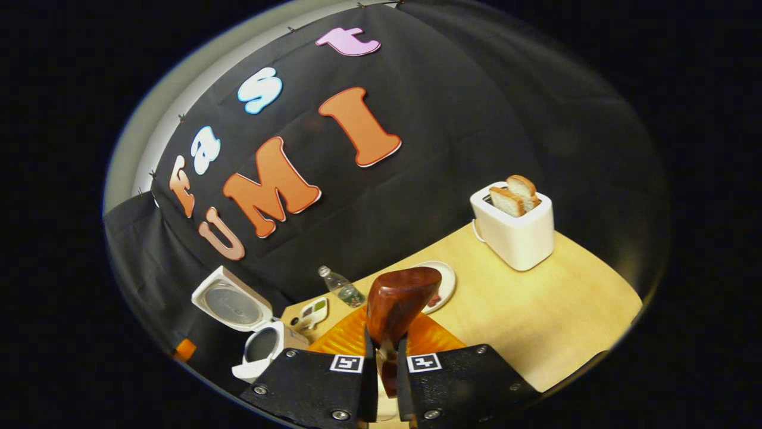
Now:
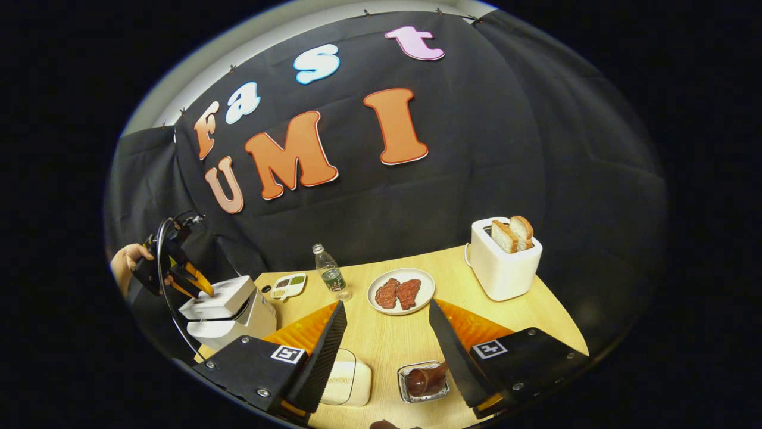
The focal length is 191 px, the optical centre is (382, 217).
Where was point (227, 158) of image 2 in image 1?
[212, 209]
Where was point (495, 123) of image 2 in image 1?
[453, 93]
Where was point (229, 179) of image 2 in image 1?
[221, 228]
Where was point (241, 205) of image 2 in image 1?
[242, 250]
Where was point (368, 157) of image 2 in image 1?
[344, 166]
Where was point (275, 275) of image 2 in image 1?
[298, 306]
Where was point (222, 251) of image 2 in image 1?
hidden
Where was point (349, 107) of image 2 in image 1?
[307, 122]
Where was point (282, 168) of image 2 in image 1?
[266, 203]
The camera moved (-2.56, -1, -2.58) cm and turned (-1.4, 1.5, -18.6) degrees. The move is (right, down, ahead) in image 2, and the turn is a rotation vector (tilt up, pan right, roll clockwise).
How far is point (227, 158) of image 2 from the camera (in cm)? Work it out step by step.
Match in image 1: (212, 209)
Lens distortion: too large to triangulate
Depth: about 60.7 cm
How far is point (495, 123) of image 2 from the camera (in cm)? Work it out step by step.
Match in image 1: (453, 93)
Lens distortion: too large to triangulate
Depth: about 50.4 cm
